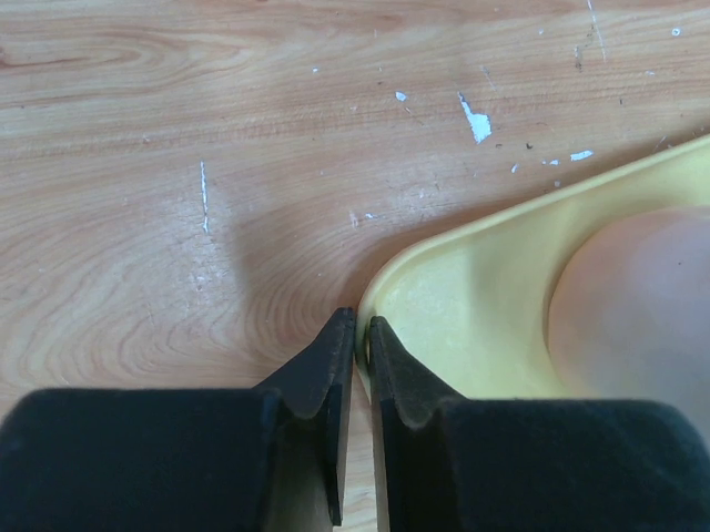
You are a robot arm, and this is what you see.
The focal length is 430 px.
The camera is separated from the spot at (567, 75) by 14.9 cm.
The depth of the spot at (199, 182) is 13.5 cm.
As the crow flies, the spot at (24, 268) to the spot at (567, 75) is 18.8 cm.
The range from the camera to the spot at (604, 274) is 14.7 cm.
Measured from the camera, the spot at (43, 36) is 12.0 cm away.
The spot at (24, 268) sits 13.1 cm from the camera.
